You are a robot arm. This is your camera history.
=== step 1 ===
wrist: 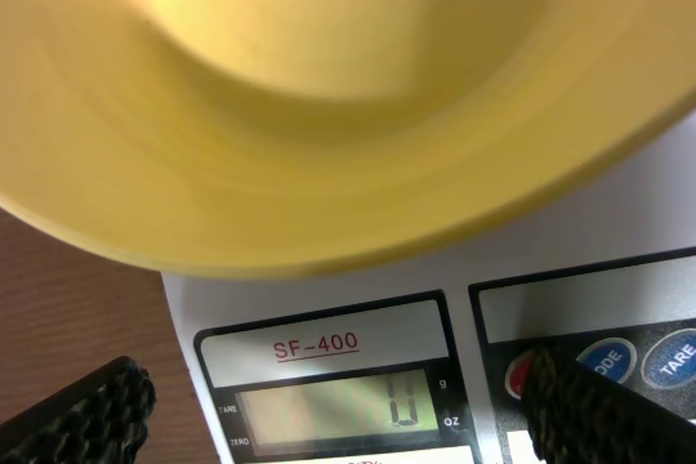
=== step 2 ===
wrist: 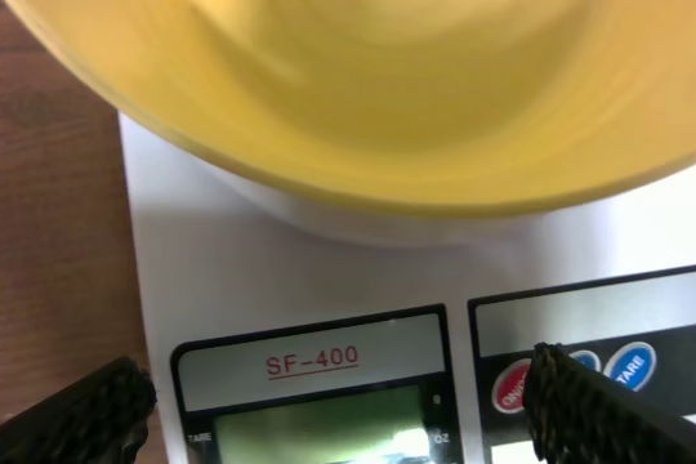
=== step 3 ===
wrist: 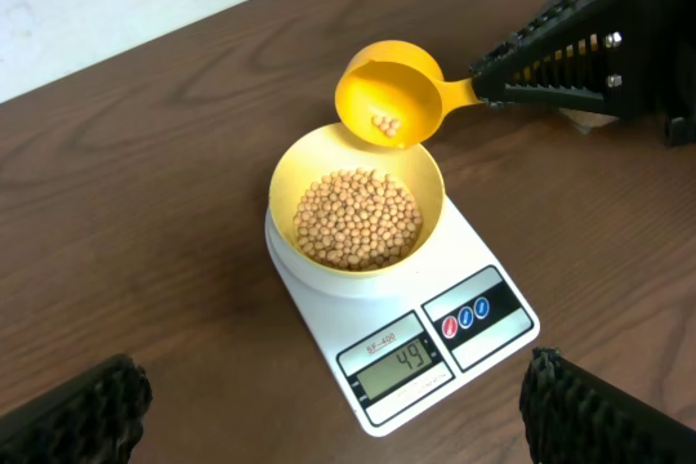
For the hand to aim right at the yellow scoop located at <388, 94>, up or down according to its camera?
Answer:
Up.
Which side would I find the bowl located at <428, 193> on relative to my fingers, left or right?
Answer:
Right.
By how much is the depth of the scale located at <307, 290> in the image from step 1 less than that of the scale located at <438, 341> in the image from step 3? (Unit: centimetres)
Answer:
20.1 centimetres.
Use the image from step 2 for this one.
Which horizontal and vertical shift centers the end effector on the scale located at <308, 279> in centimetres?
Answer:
Left by 0.6 centimetres / up by 1.7 centimetres.
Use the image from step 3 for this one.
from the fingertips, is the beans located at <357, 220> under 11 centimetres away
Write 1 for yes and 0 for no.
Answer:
0
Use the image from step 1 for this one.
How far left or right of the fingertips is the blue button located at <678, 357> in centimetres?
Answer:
Right by 7.4 centimetres.
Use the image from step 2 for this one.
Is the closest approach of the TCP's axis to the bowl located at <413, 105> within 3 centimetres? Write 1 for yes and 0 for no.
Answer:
0
